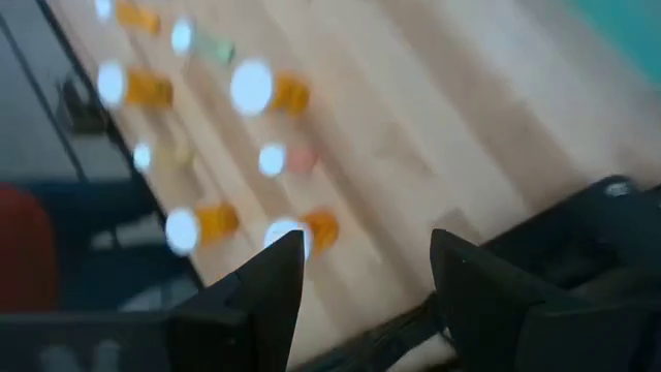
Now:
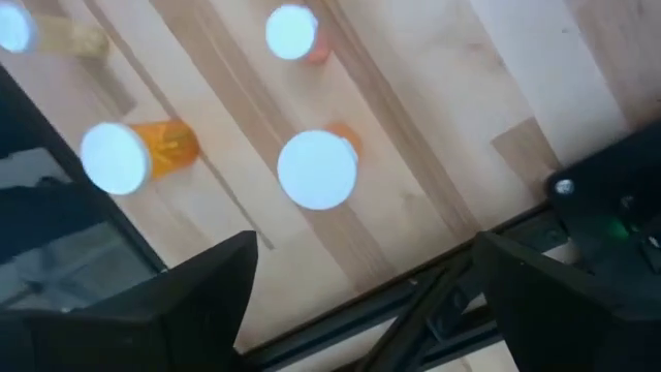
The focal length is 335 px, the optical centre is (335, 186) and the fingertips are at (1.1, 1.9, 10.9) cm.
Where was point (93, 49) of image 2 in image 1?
[185, 161]
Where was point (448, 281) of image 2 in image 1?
[390, 332]
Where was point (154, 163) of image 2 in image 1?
[203, 232]
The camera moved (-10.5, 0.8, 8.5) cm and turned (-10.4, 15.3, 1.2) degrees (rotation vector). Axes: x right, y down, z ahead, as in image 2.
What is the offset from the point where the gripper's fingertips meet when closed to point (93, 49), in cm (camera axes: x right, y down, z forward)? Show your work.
In image 1: (185, 161)
Lens distortion: small
With the camera's turn undone = (185, 161) rotated by (10.4, -15.3, -1.2) degrees = (50, 92)
Parallax in x = 50 - 93 = -43 px
Pixels from centre = 50 - 335 = -285 px
Depth = (focal length · move right - pixels from centre · move ahead) / parallax = (335 · (-10.5) - (-285) · 8.5) / (-43) = (-3517.5 - (-2422.5)) / (-43) = -1095 / (-43) = 25.5 cm
Right of the camera ≈ -18.7 cm
Down from the camera ≈ -10.7 cm
From the fingertips = (right, down, depth) - fingertips = (-18.7, -10.7, 25.5) - (1.1, 1.9, 10.9) = (-19.8, -12.6, 14.6) cm
Is that point where the fingertips would close? no
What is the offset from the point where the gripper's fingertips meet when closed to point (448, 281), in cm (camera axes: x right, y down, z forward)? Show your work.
In image 1: (390, 332)
Lens distortion: small
With the camera's turn undone = (390, 332) rotated by (10.4, -15.3, -1.2) degrees = (301, 263)
Parallax in x = 301 - 448 = -147 px
Pixels from centre = 301 - 335 = -34 px
Depth = (focal length · move right - pixels from centre · move ahead) / parallax = (335 · (-10.5) - (-34) · 8.5) / (-147) = (-3517.5 - (-289)) / (-147) = -3228.5 / (-147) = 22.0 cm
Right of the camera = (x - centre x) · depth / focal length = (448 - 335) · 22.0 / 335 = 7.4 cm
Down from the camera = (y - centre y) · depth / focal length = (281 - 186) · 22.0 / 335 = 6.2 cm
From the fingertips = (right, down, depth) - fingertips = (7.4, 6.2, 22.0) - (1.1, 1.9, 10.9) = (6.3, 4.3, 11.1) cm
Is that point where the fingertips would close? no
